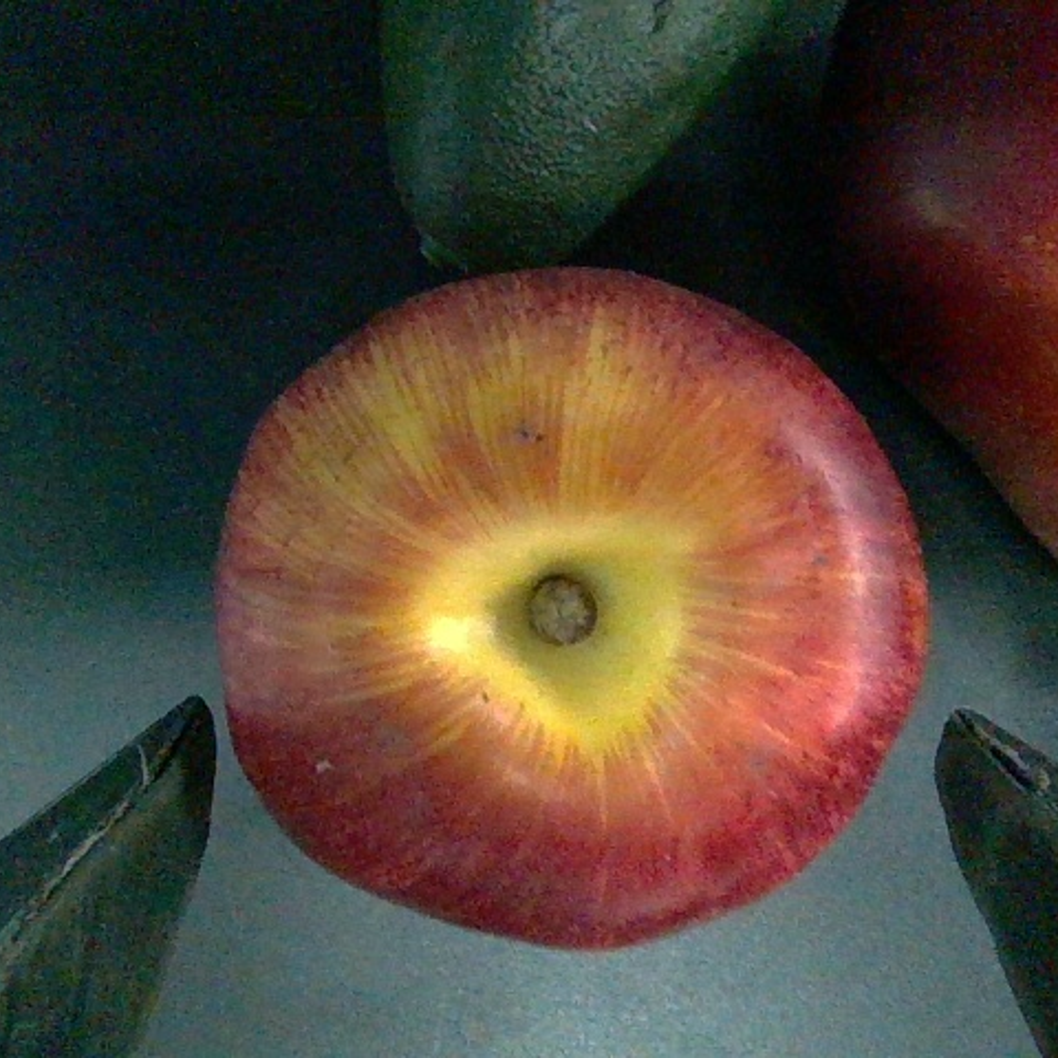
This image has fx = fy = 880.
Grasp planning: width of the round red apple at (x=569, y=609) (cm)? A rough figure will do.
Best guess: 7cm.
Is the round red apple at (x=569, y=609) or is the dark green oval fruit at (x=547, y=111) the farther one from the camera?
The dark green oval fruit is the farther one.
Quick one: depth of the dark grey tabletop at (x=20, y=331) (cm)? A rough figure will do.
The camera is 14cm from the dark grey tabletop at (x=20, y=331).
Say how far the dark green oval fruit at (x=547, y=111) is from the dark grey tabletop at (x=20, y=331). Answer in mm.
Around 90mm.
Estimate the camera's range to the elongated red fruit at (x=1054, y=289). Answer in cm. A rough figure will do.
10cm from the camera.
